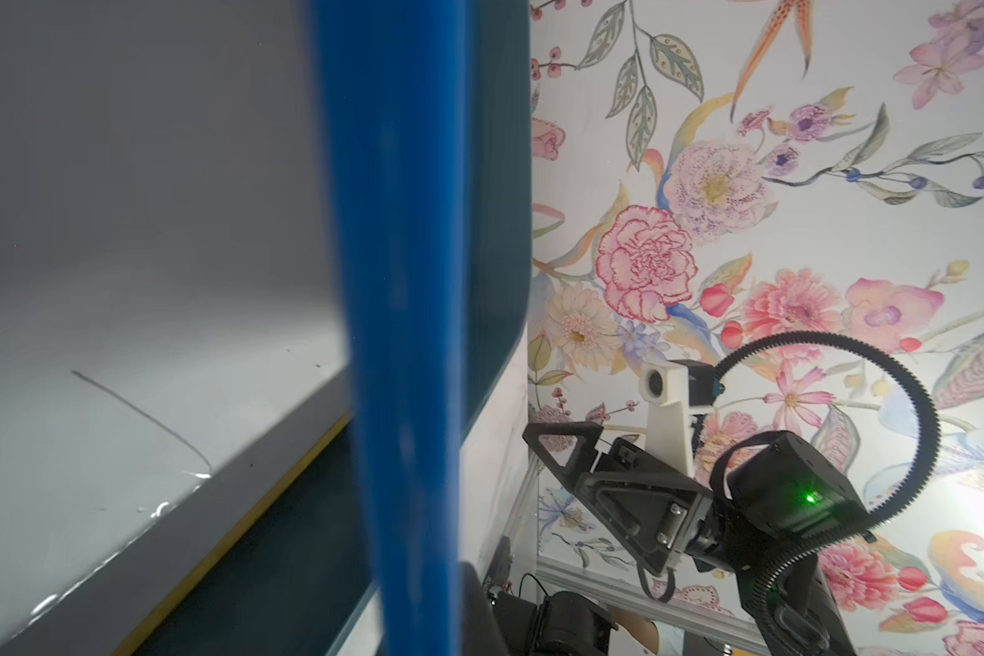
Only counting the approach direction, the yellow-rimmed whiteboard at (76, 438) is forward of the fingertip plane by 0.031 meters.
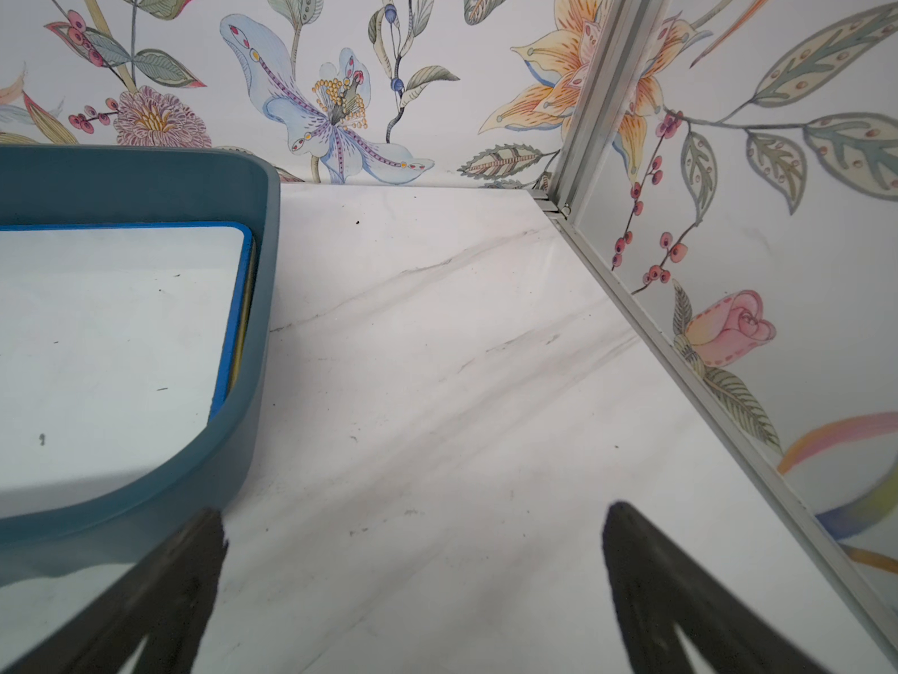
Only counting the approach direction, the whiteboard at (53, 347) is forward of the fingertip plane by 0.113 meters.
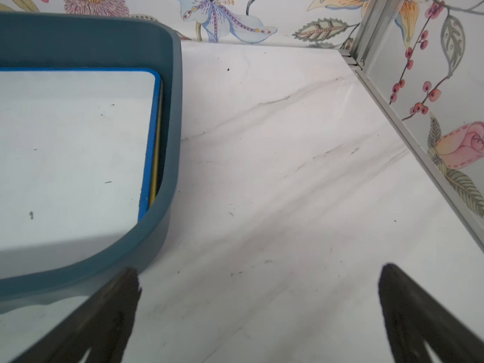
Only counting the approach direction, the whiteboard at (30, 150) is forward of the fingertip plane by 0.116 meters.
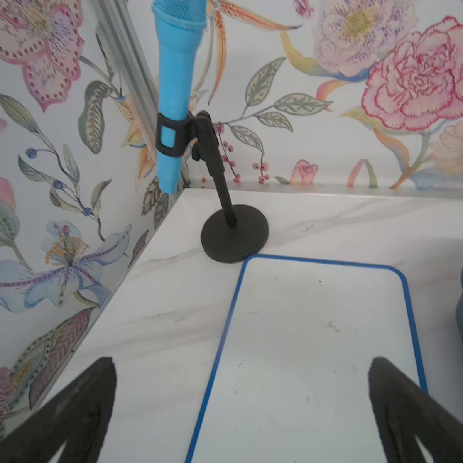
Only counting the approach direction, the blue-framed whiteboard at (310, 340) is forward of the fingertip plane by 0.143 meters.
